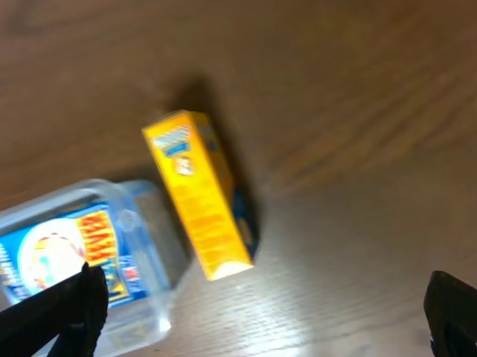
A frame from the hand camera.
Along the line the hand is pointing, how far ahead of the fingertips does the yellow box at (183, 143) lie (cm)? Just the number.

18.0

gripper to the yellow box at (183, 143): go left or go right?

left

